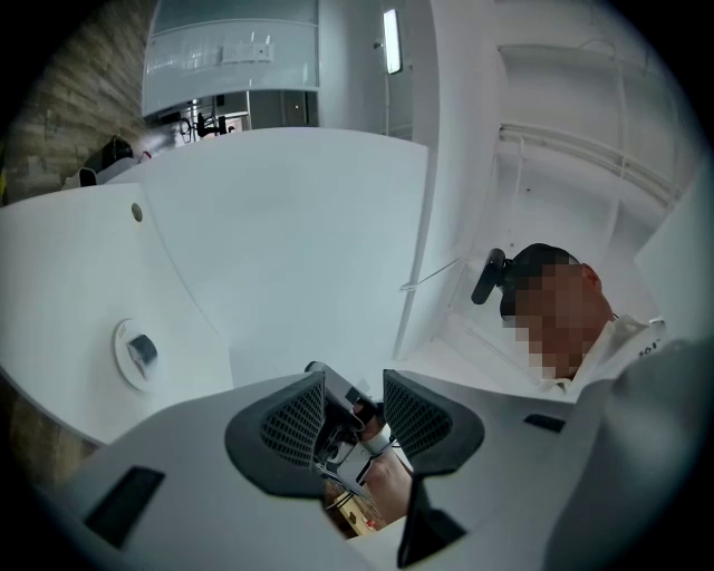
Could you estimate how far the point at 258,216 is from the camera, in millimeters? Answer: Along the camera's viewing axis, the point at 258,216 is 574 mm out.
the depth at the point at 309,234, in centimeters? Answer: Along the camera's viewing axis, the point at 309,234 is 73.9 cm out.
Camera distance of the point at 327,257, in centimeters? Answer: The estimated depth of the point at 327,257 from the camera is 85.4 cm.
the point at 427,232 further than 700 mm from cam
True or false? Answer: true
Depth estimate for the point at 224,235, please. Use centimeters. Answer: Seen from the camera, the point at 224,235 lies at a depth of 52.9 cm.
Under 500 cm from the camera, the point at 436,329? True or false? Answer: true
